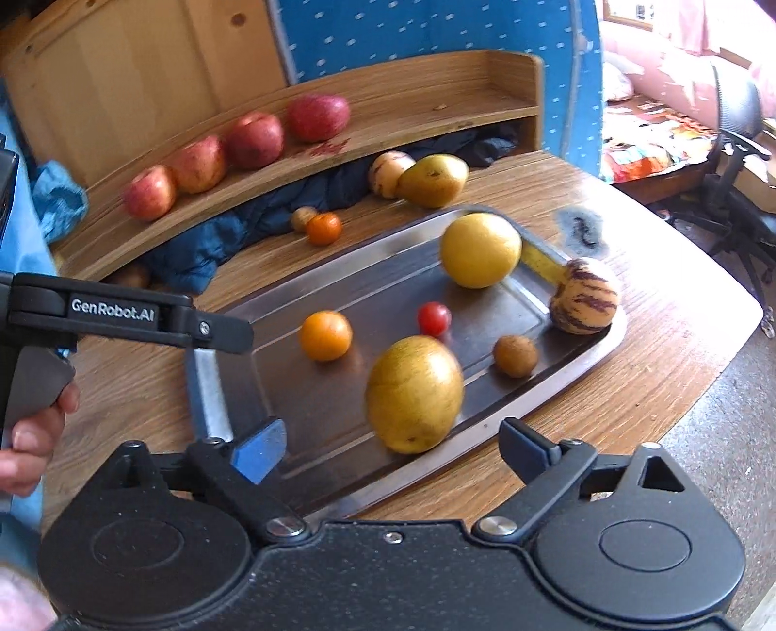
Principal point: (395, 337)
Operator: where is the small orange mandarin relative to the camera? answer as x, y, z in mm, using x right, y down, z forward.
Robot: (-44, 0, 235)
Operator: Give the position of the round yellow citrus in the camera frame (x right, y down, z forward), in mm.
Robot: (62, -59, 244)
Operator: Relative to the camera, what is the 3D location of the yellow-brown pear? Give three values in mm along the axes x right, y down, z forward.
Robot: (11, 28, 170)
